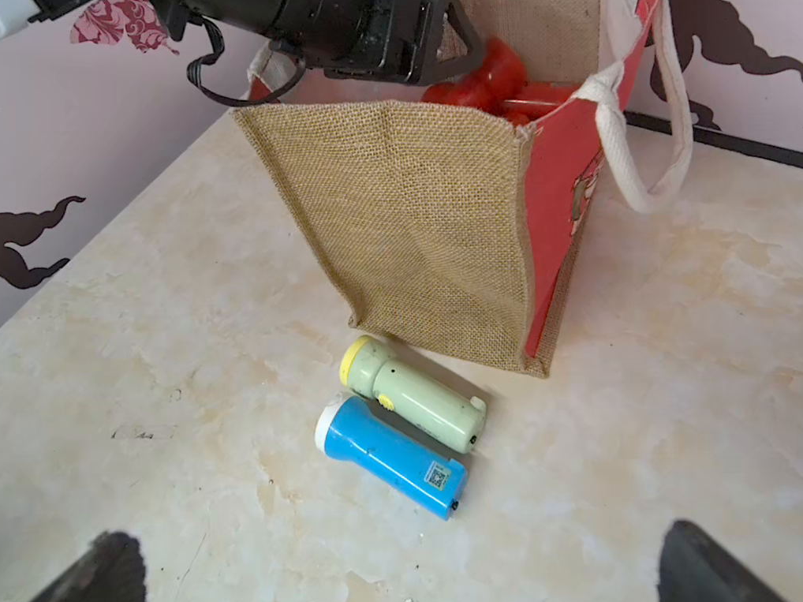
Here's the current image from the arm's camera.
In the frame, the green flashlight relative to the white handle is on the left.
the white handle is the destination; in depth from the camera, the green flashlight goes closer
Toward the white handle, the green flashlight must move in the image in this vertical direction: up.
